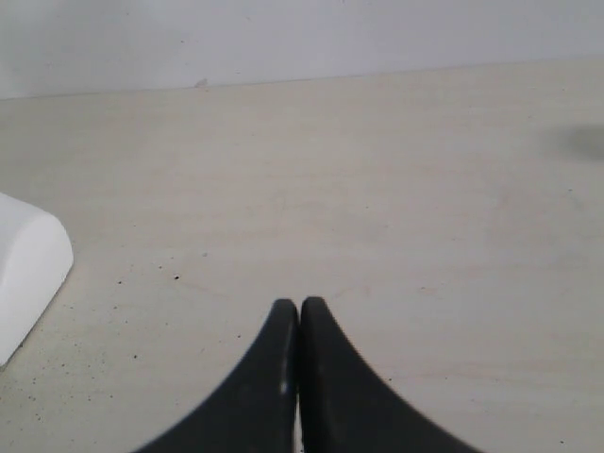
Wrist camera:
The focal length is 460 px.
Prompt: Roughly how far is the point at (427, 414) from the point at (446, 96) in the actual scene? In centimeters, please. Return JSON.
Response: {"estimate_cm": 41.9}

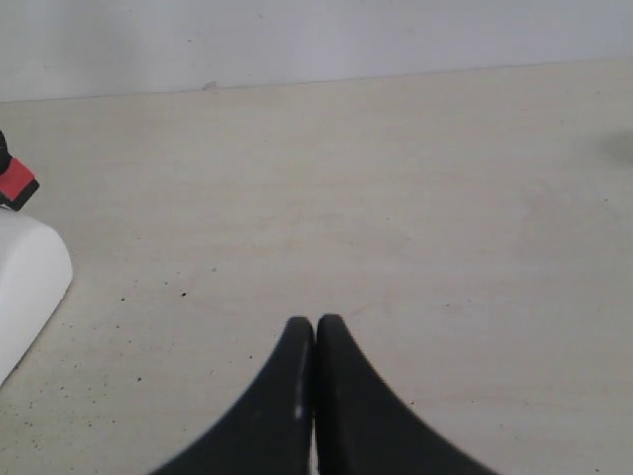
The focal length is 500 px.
Prompt: Roughly how far is the point at (436, 236) from the point at (349, 184) in the actual scene? In centimeters, please. Return JSON.
Response: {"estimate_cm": 10.6}

